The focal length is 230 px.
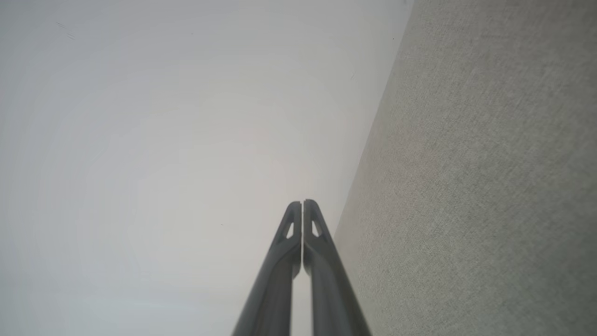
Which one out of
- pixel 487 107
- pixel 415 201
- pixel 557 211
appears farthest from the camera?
pixel 415 201

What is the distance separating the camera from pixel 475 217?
0.165 m

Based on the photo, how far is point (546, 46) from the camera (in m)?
0.127

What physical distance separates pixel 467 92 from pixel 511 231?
0.114 meters

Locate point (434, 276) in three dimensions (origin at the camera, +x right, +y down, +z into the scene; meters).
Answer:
(0.118, 0.096, 0.198)

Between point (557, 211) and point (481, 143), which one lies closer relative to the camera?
point (557, 211)

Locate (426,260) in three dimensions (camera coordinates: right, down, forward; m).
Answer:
(0.118, 0.086, 0.211)

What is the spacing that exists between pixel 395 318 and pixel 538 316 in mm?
158

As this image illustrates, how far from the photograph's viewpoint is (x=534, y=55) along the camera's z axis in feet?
0.441

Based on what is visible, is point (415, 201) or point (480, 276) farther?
point (415, 201)

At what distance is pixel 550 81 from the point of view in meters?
0.123

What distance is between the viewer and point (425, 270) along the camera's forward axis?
21.1 centimetres

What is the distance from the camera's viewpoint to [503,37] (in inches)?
6.20

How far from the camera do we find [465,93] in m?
0.190

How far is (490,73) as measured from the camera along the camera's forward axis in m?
0.166

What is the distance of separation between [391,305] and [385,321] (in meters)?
0.024

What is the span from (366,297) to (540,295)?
23.8 centimetres

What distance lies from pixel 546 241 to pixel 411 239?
125 mm

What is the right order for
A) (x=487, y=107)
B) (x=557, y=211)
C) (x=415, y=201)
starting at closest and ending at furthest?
(x=557, y=211)
(x=487, y=107)
(x=415, y=201)

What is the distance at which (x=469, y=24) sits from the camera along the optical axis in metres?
0.194

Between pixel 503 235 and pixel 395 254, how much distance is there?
0.133 metres

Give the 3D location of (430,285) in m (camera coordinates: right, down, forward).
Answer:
(0.117, 0.105, 0.202)

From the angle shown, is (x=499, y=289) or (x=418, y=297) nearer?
(x=499, y=289)
